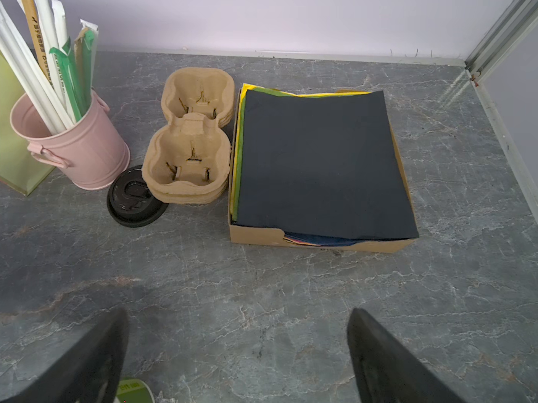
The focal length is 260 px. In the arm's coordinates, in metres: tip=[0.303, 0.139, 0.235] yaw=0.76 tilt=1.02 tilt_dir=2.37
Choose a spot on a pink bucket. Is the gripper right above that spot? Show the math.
Pink bucket: pixel (81, 146)
Where the gripper would land: (245, 338)
Error right in the picture ≈ -0.193 m
Error up in the picture ≈ 0.186 m
Picture right, in the arm's axes = (cos(yaw), sin(yaw)) = (cos(0.76), sin(0.76)) = (0.725, 0.689)
Picture up, in the arm's axes = (-sin(yaw), cos(yaw)) = (-0.689, 0.725)
Move = error right × picture right + error up × picture up = -0.193 × (0.725, 0.689) + 0.186 × (-0.689, 0.725) = (-0.268, 0.002) m
Target = tip + move = (0.303, 0.139) + (-0.268, 0.002) = (0.035, 0.141) m
Length of the move = √((-0.268)² + 0.002²) = 0.268 m
Lined up (within 0.02 m)? 0.268 ≥ 0.02, so no
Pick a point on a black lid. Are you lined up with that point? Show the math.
Black lid: pixel (136, 196)
Where the gripper would land: (245, 338)
Error right in the picture ≈ -0.145 m
Error up in the picture ≈ 0.157 m
Picture right, in the arm's axes = (cos(yaw), sin(yaw)) = (cos(0.76), sin(0.76)) = (0.725, 0.689)
Picture up, in the arm's axes = (-sin(yaw), cos(yaw)) = (-0.689, 0.725)
Move = error right × picture right + error up × picture up = -0.145 × (0.725, 0.689) + 0.157 × (-0.689, 0.725) = (-0.213, 0.014) m
Target = tip + move = (0.303, 0.139) + (-0.213, 0.014) = (0.090, 0.153) m
Length of the move = √((-0.213)² + 0.014²) = 0.213 m
Lined up (within 0.02 m)? 0.213 ≥ 0.02, so no
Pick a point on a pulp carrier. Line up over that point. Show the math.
Pulp carrier: pixel (191, 156)
Where the gripper would land: (245, 338)
Error right in the picture ≈ -0.071 m
Error up in the picture ≈ 0.210 m
Picture right, in the arm's axes = (cos(yaw), sin(yaw)) = (cos(0.76), sin(0.76)) = (0.725, 0.689)
Picture up, in the arm's axes = (-sin(yaw), cos(yaw)) = (-0.689, 0.725)
Move = error right × picture right + error up × picture up = -0.071 × (0.725, 0.689) + 0.210 × (-0.689, 0.725) = (-0.196, 0.103) m
Target = tip + move = (0.303, 0.139) + (-0.196, 0.103) = (0.107, 0.242) m
Length of the move = √((-0.196)² + 0.103²) = 0.221 m
Lined up before moving (within 0.02 m)? 0.221 ≥ 0.02, so no
